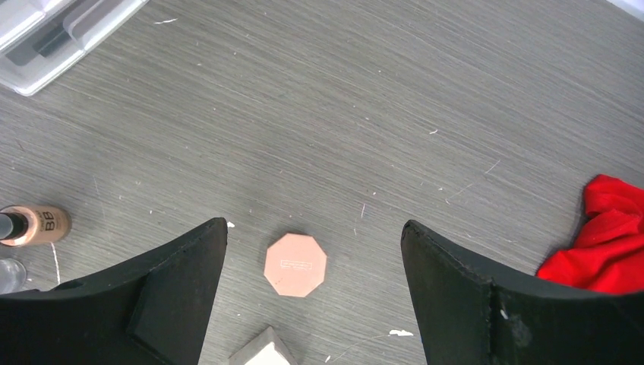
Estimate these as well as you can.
If the gripper swept sideways toward the tan bottle near (34, 224), which of its sides, left or right, would the gripper reach last, as seen from the camera?
Answer:
Left.
Is the large white stacked-drawer box near (52, 30)'s pixel x-coordinate less than half the image width?
Answer:
Yes.
